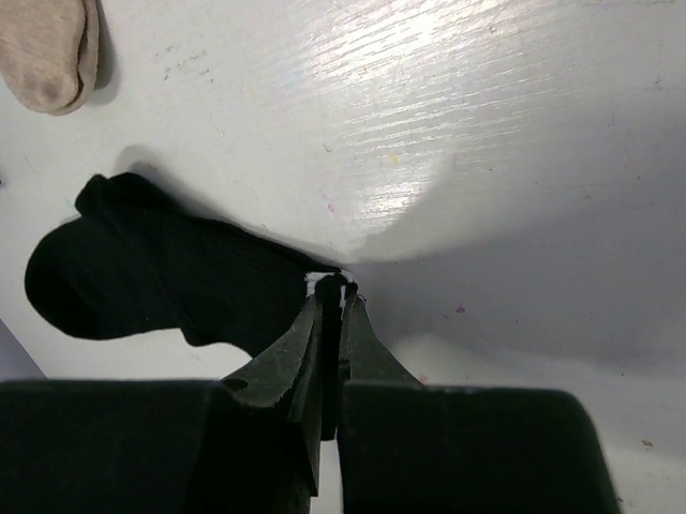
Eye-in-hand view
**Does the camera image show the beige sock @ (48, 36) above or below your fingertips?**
Above.

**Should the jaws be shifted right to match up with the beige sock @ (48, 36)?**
No.

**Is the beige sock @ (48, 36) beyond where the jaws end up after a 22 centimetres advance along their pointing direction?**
No.

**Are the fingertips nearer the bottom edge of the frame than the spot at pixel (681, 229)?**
Yes.

